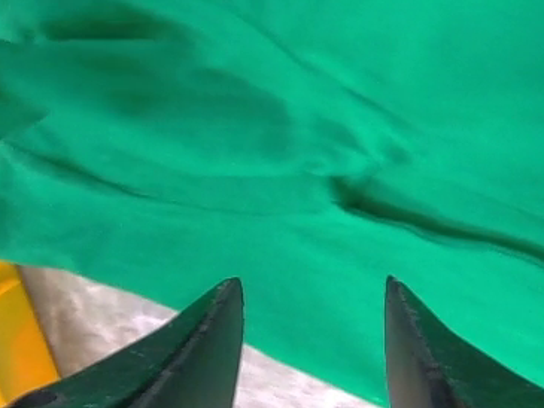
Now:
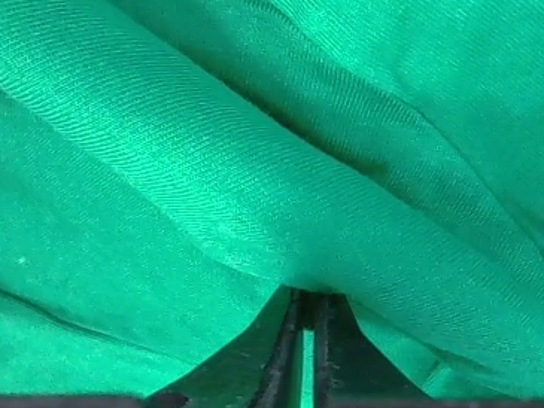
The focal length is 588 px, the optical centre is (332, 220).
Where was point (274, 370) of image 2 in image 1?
on the gripper
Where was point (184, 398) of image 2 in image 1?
on the gripper
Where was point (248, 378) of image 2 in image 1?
on the gripper
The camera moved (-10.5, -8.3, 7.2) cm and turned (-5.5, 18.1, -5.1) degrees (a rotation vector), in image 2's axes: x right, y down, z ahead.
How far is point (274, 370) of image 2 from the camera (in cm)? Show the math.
Match in image 1: it moves with the camera, so can't triangulate
Depth ≈ 8.9 cm
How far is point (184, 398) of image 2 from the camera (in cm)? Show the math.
Match in image 1: it moves with the camera, so can't triangulate
Depth ≈ 7.5 cm
